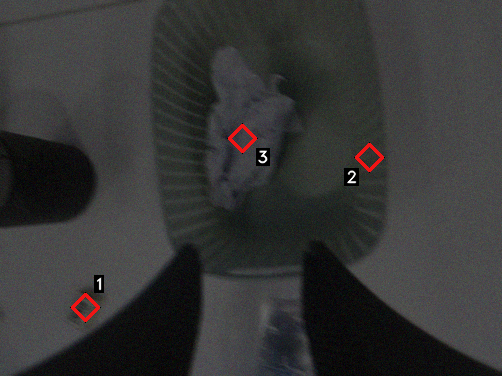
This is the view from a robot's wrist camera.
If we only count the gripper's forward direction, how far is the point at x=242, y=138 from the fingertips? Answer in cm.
Approx. 19.6cm.

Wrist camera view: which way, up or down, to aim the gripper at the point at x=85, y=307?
Down.

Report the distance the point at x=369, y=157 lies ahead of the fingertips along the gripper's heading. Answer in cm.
Approx. 16.2cm.

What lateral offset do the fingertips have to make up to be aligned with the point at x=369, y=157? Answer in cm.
Right 9.2cm.

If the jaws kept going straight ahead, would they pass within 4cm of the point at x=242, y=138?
Yes.

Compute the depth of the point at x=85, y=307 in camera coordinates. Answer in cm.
Approx. 36.2cm.

